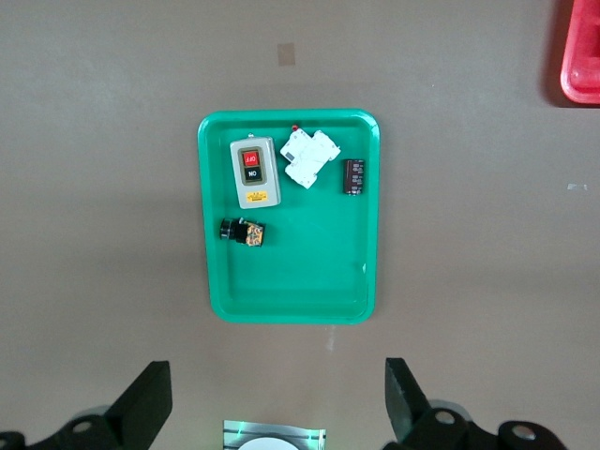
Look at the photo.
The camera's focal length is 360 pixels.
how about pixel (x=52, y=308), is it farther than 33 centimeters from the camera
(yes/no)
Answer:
Yes
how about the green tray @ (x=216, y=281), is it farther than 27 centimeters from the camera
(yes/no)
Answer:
Yes
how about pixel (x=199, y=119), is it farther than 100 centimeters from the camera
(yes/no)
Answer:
No
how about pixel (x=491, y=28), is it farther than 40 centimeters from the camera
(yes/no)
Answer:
Yes
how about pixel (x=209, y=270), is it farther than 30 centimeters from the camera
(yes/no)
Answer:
Yes
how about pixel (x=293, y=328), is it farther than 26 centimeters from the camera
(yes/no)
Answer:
Yes
